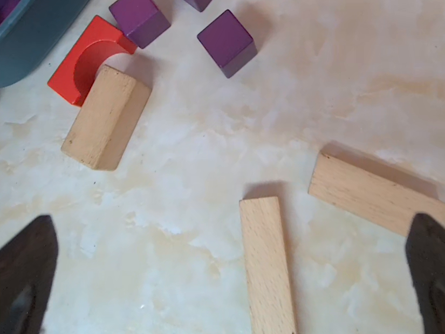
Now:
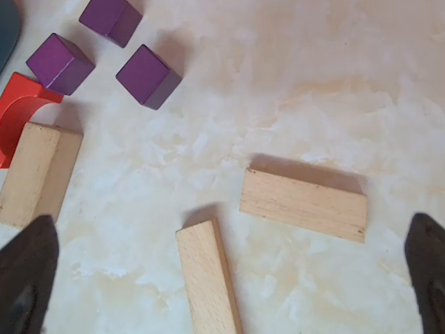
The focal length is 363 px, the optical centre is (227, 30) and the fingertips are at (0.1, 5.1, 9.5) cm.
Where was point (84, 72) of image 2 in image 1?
[160, 29]
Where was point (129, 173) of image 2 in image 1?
[193, 135]
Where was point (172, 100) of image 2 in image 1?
[245, 71]
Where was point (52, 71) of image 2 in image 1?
[133, 20]
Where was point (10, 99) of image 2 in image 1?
[89, 40]
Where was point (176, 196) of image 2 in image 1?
[239, 166]
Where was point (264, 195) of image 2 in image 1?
[336, 182]
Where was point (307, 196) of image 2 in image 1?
[382, 192]
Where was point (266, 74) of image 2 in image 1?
[346, 62]
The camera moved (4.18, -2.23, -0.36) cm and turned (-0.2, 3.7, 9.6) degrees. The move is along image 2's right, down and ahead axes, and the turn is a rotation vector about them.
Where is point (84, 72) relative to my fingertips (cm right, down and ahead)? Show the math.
Same point in image 1: (160, 29)
Lens distortion: small
Corrected for the turn = (160, 29) rotated by (0.2, -3.7, -9.6) degrees = (136, 41)
Parallax in x = 136 - 84 = 52 px
Pixels from centre = 136 - 227 = -91 px
Depth = (focal length · move right - pixels from centre · move ahead) / parallax = (363 · 4.18 - (-91) · (-0.36)) / 52 = (1517.34 - 32.76) / 52 = 1484.58 / 52 = 28.5 cm
Right of the camera ≈ -11.2 cm
Down from the camera ≈ 3.1 cm
From the fingertips = (right, down, depth) - fingertips = (-11.2, 3.1, 28.5) - (0.1, 5.1, 9.5) = (-11.3, -2.0, 19.0) cm
Would closing now pinch that exact spot? no
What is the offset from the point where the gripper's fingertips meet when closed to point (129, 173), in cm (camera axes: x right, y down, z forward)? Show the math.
Same point in image 1: (193, 135)
Lens distortion: small
Corrected for the turn = (193, 135) rotated by (0.2, -3.7, -9.6) degrees = (187, 141)
Parallax in x = 187 - 129 = 58 px
Pixels from centre = 187 - 227 = -40 px
Depth = (focal length · move right - pixels from centre · move ahead) / parallax = (363 · 4.18 - (-40) · (-0.36)) / 58 = (1517.34 - 14.4) / 58 = 1502.94 / 58 = 25.9 cm
Right of the camera ≈ -7.1 cm
Down from the camera ≈ 9.6 cm
From the fingertips = (right, down, depth) - fingertips = (-7.1, 9.6, 25.9) - (0.1, 5.1, 9.5) = (-7.2, 4.5, 16.4) cm
Would closing now pinch that exact spot? no
